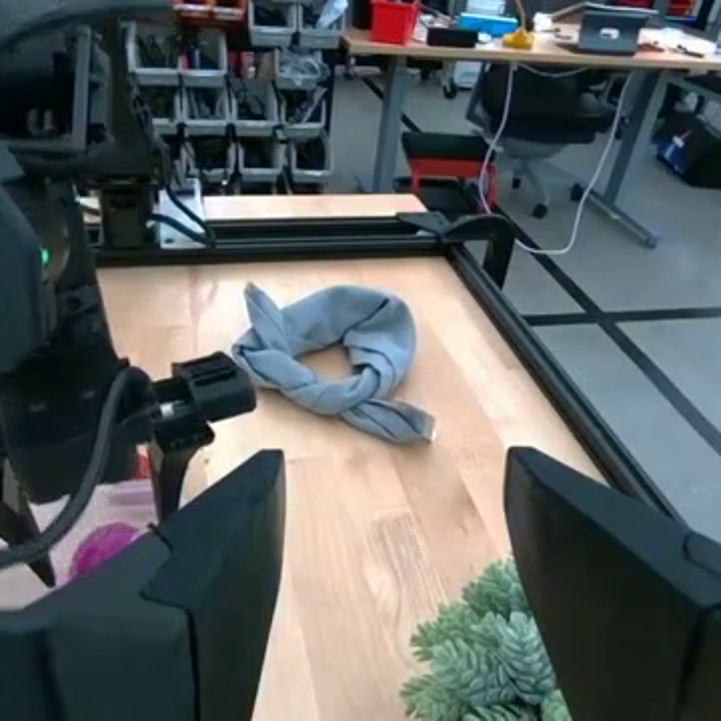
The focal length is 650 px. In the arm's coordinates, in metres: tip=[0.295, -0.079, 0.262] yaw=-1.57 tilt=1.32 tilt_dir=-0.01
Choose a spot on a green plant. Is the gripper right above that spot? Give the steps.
Green plant: pixel (485, 681)
Where the gripper would land: below the image
Offset right in the image ≈ 0.057 m
Offset up in the image ≈ 0.053 m
Image right, in the arm's axes = (cos(yaw), sin(yaw)) = (cos(-1.57), sin(-1.57)) = (0.001, -1.000)
Image up, in the arm's axes = (-sin(yaw), cos(yaw)) = (1.000, 0.001)
Move = offset right · image right + offset up · image up = 0.057 · (0.001, -1.000) + 0.053 · (1.000, 0.001) = (0.053, -0.057) m
New position = tip + move = (0.295, -0.079) + (0.053, -0.057) = (0.348, -0.136) m
Length of the move = √(0.053² + (-0.057)²) = 0.078 m
Lined up (within 0.02 m)? 0.078 ≥ 0.02, so no
